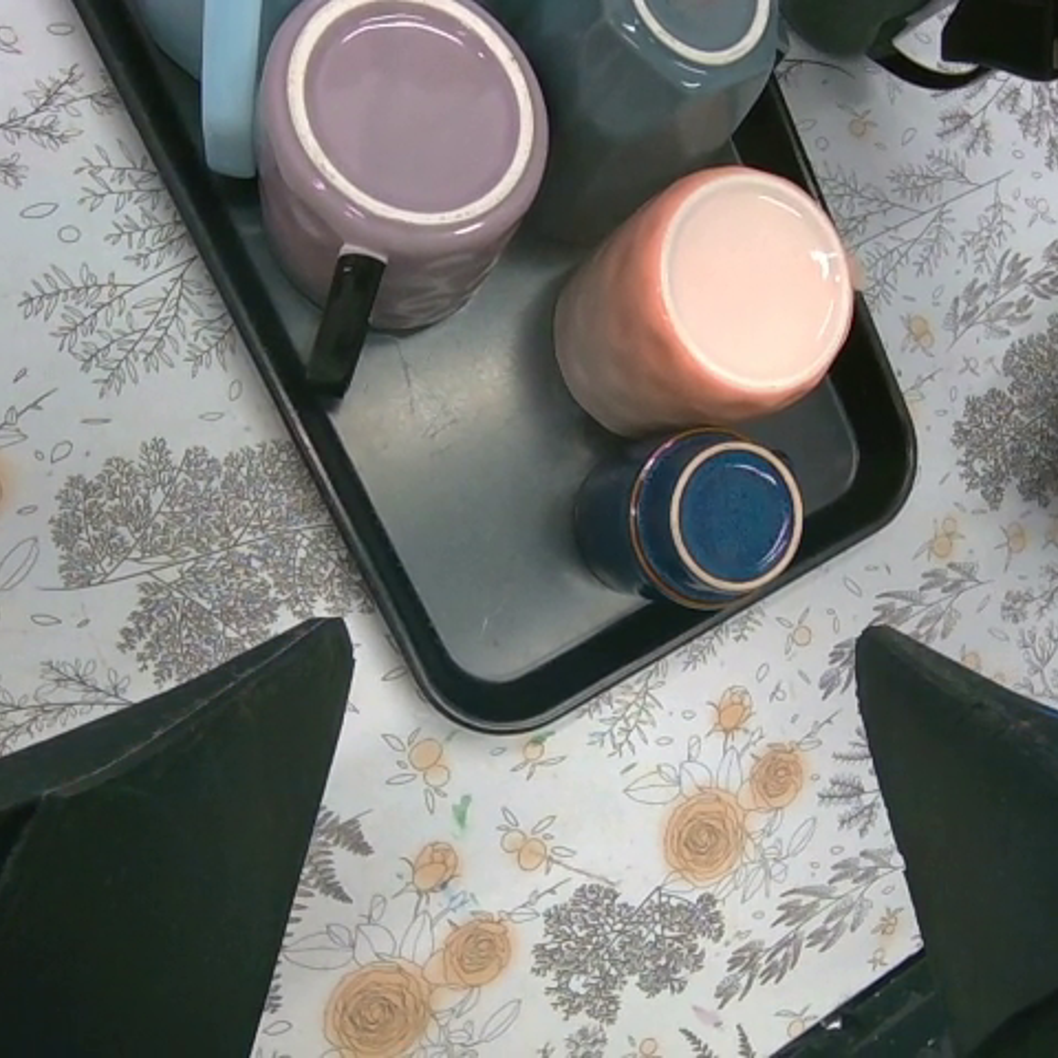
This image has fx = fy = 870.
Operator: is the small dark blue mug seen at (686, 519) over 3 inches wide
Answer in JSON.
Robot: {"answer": false}
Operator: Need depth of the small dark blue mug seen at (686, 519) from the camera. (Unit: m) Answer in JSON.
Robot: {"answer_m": 0.284}
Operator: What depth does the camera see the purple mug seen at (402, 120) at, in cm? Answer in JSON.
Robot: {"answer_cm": 24.7}
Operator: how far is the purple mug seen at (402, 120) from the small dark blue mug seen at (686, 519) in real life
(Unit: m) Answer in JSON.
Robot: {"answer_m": 0.147}
